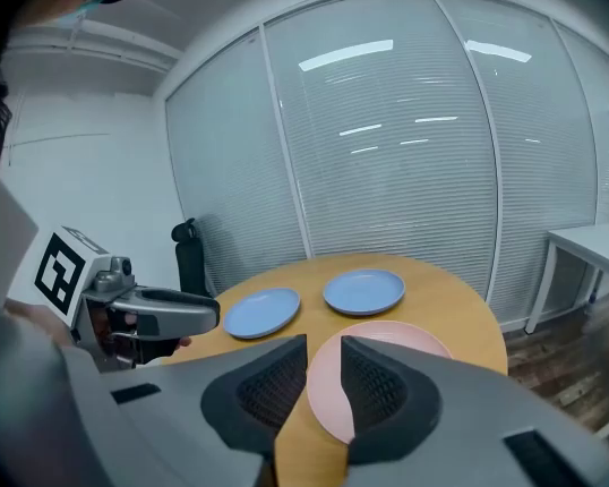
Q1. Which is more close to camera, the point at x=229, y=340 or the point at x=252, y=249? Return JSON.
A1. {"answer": "point at x=229, y=340"}

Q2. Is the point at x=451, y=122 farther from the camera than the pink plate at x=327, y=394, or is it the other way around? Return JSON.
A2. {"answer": "point at x=451, y=122"}

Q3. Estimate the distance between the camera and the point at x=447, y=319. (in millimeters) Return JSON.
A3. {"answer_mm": 297}

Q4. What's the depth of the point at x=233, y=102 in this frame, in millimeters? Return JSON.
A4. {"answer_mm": 945}

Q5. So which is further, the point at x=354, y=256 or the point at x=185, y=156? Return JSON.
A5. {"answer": "point at x=185, y=156"}

